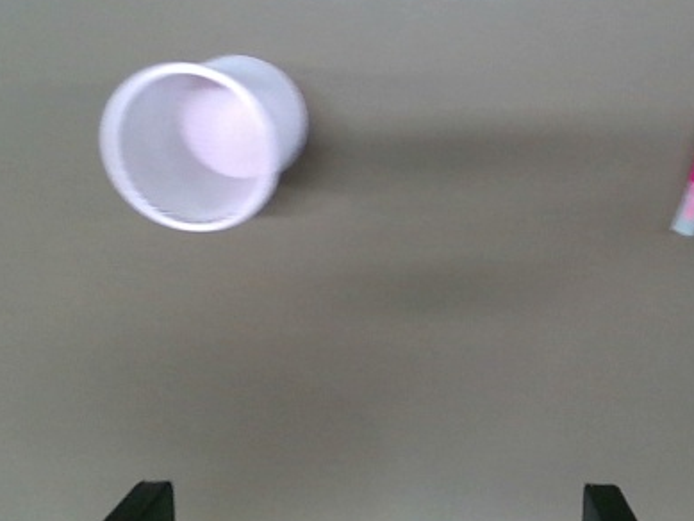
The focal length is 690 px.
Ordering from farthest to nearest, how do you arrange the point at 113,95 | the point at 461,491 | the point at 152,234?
the point at 461,491
the point at 152,234
the point at 113,95

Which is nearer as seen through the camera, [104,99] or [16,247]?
[104,99]

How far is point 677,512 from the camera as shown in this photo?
0.528 meters

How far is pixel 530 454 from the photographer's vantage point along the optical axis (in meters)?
0.525

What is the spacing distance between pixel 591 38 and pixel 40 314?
0.431m

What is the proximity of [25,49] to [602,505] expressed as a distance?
0.455 meters

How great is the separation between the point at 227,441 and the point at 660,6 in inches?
17.23

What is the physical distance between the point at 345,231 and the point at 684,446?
12.06 inches

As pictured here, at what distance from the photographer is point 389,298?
492 millimetres

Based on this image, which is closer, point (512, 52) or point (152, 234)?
point (512, 52)

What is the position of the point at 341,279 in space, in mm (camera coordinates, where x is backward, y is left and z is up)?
(-491, 3, -13)

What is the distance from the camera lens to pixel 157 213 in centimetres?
39.3

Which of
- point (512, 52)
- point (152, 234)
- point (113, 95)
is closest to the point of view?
point (512, 52)

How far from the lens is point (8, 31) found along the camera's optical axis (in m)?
0.459

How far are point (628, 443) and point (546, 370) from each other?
0.092m

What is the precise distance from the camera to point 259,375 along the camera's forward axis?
52.8 cm

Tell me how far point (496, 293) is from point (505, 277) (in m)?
0.014

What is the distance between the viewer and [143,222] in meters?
0.496

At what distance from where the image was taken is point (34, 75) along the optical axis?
46.8cm

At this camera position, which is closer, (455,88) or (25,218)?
(455,88)

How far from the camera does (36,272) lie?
52.0 centimetres

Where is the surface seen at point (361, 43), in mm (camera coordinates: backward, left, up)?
(-432, -9, 136)

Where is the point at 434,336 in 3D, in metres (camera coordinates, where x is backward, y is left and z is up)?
(-0.499, -0.064, -0.055)
